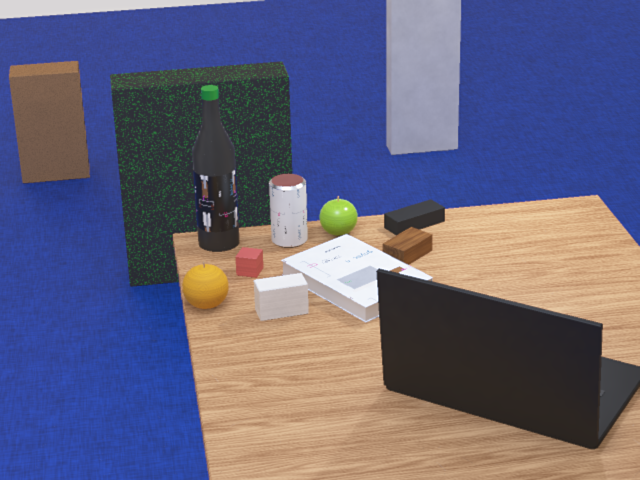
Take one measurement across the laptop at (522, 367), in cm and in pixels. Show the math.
True span: about 38.5 cm
Endpoints: (380, 332), (633, 395)
Apparent span = sqrt((633 - 380)^2 + (395 - 332)^2) = 261 px
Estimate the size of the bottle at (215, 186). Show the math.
True span: about 30.6 cm
Endpoints: (209, 85), (219, 251)
Apparent span = sqrt((219 - 209)^2 + (251 - 85)^2) = 166 px
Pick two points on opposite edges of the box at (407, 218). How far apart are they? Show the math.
True span: about 11.9 cm
Endpoints: (384, 226), (444, 208)
Apparent span = sqrt((444 - 384)^2 + (226 - 208)^2) = 63 px
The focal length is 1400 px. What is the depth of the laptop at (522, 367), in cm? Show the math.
Depth = focal length * true span / apparent span = 1400 * 38.5 / 261 = 206.5 cm
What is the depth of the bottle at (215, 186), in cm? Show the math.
Depth = focal length * true span / apparent span = 1400 * 30.6 / 166 = 258.1 cm
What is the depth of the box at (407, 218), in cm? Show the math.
Depth = focal length * true span / apparent span = 1400 * 11.9 / 63 = 264.4 cm
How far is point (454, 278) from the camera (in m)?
2.419
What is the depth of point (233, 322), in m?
2.300
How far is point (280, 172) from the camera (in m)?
4.207
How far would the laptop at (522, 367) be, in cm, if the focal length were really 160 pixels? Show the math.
Depth = focal length * true span / apparent span = 160 * 38.5 / 261 = 23.6 cm
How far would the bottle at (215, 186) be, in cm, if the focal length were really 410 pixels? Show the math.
Depth = focal length * true span / apparent span = 410 * 30.6 / 166 = 75.6 cm
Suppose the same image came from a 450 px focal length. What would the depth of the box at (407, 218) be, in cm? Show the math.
Depth = focal length * true span / apparent span = 450 * 11.9 / 63 = 85.0 cm
